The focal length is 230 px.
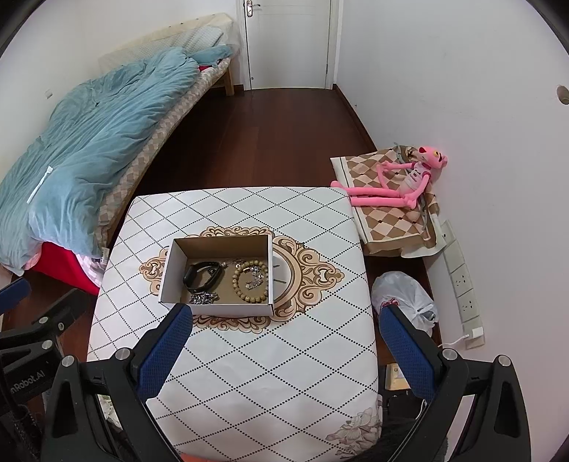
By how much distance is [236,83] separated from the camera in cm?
200.3

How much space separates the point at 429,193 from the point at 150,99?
1.190m

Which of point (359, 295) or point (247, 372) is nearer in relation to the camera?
point (247, 372)

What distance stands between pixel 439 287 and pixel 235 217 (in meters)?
0.745

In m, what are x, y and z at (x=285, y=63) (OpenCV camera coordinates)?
(0.009, -1.705, 1.834)

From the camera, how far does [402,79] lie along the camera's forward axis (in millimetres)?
791

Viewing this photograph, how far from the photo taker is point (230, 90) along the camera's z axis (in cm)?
196.2

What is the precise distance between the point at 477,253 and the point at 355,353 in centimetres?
51.0

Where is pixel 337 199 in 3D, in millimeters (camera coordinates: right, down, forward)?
(122, -74, 513)

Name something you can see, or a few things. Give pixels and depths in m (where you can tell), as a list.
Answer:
- brown checkered cloth (390, 219): 0.759 m
- pink plush toy (401, 182)
- white plastic bag (403, 300): 0.647 m
- closed white door (289, 39)

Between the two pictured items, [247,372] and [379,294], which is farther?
[379,294]

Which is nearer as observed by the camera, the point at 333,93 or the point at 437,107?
the point at 437,107

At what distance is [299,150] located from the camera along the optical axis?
4.511ft

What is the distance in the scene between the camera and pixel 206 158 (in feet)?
4.424

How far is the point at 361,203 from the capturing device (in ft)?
2.620

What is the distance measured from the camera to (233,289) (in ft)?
1.272

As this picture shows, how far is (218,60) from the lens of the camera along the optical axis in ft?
4.539

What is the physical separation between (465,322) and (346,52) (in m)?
2.129
